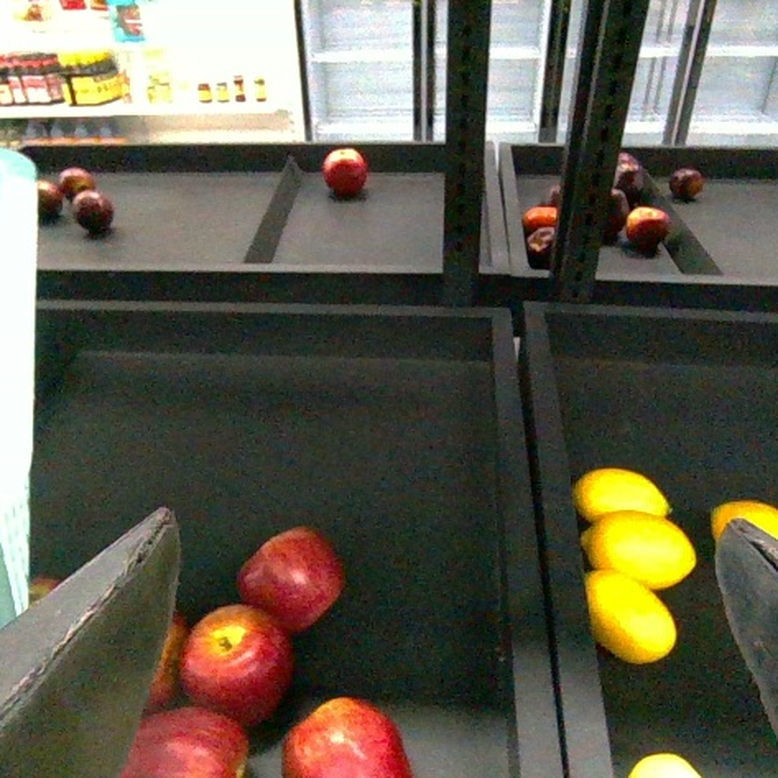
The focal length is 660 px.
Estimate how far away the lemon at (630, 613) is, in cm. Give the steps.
Actual size ≈ 6.7 cm
Edge pixels: (625, 575), (638, 663)
Apparent size = √((638 − 625)² + (663 − 575)²) = 89 px
Distance from the camera = focal length × actual size ÷ apparent size = 660 × 6.7 ÷ 89 = 49.7 cm
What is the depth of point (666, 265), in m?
1.10
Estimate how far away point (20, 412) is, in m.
0.27
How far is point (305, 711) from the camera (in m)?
0.47
